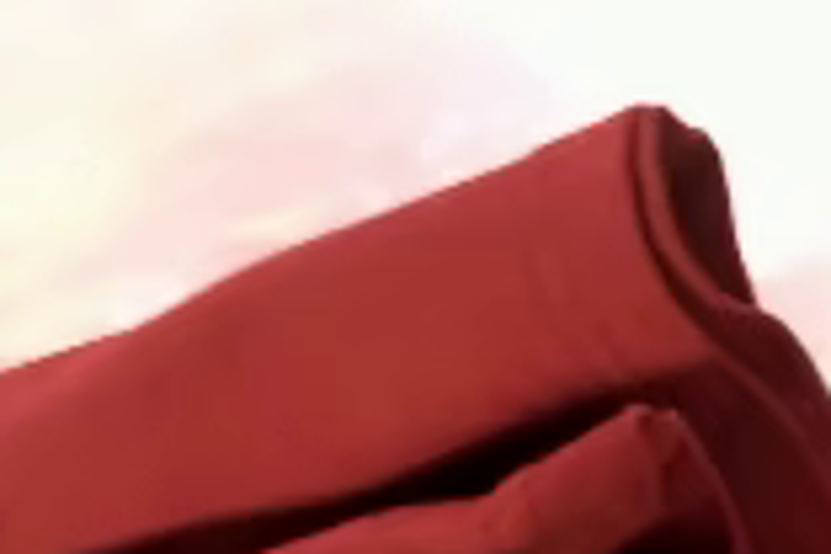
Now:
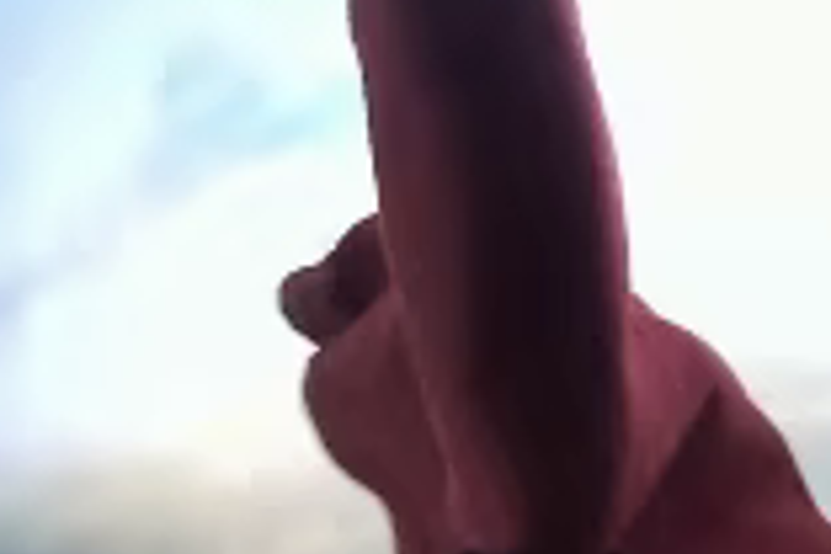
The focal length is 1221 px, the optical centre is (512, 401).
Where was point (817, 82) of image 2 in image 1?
out of view
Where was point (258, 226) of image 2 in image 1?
out of view
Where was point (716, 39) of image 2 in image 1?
out of view
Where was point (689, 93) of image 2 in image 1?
out of view
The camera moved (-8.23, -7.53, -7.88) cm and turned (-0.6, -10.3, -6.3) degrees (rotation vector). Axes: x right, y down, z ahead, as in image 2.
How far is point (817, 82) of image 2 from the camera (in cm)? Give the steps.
In image 1: out of view, so can't triangulate
Estimated depth ≈ 32.8 cm
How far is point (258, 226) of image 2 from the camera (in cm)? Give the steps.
In image 1: out of view, so can't triangulate
Estimated depth ≈ 48.2 cm
